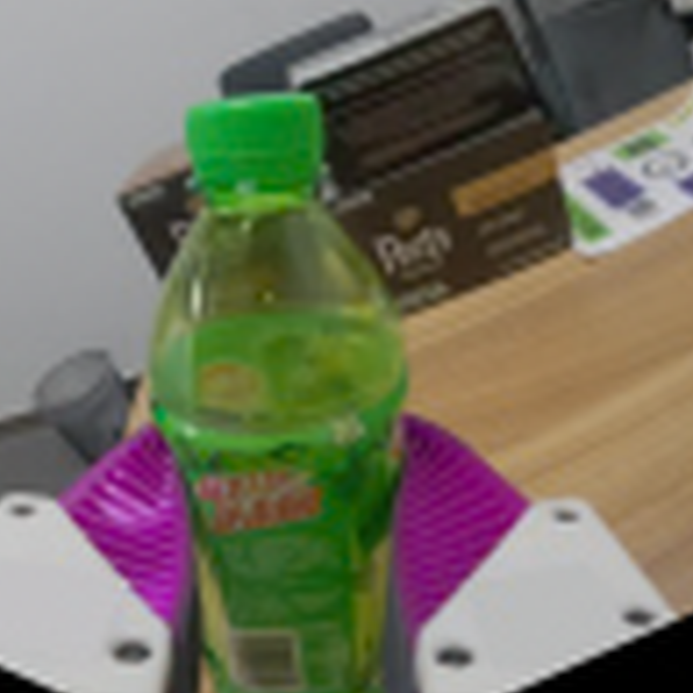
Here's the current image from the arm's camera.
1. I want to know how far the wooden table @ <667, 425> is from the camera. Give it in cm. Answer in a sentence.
The distance between the lens and the wooden table @ <667, 425> is 24.4 centimeters.
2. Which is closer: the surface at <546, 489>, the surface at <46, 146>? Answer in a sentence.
Of the surface at <546, 489> and the surface at <46, 146>, the one in front from the camera's view is the surface at <546, 489>.
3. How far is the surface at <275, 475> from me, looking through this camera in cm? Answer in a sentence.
The surface at <275, 475> has a depth from the camera of 10.4 centimeters.
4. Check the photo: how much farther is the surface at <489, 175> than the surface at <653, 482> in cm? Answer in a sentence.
The surface at <489, 175> is more remote from the camera than the surface at <653, 482> by 13.2 centimeters.
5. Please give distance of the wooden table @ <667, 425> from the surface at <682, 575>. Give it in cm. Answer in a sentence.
The estimated distance from the surface at <682, 575> to the wooden table @ <667, 425> is 7.8 centimeters.
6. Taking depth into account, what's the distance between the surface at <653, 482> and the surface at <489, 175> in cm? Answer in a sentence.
The vector from the surface at <653, 482> to the surface at <489, 175> has a length of 21.2 centimeters.
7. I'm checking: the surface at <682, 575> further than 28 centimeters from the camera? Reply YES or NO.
NO.
